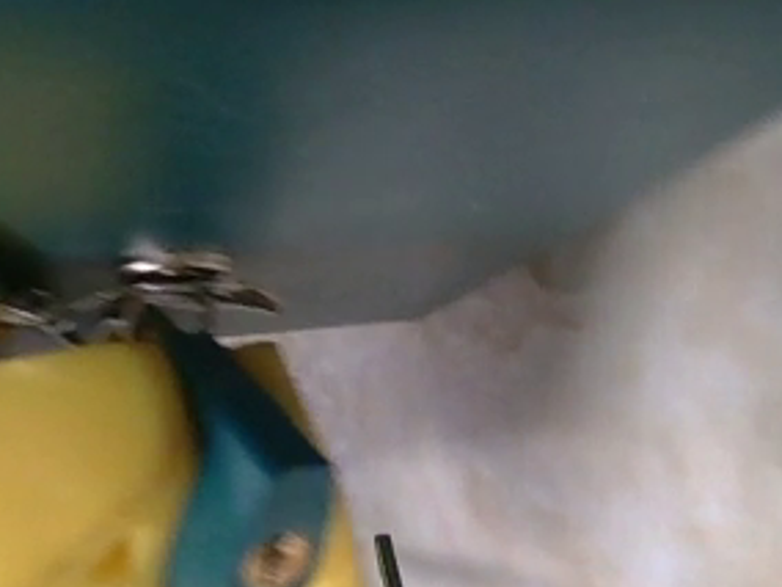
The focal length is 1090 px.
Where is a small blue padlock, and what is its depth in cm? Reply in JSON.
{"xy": [249, 489], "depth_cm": 10.0}
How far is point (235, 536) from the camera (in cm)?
10.2
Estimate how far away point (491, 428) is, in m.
0.218
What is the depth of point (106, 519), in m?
0.099
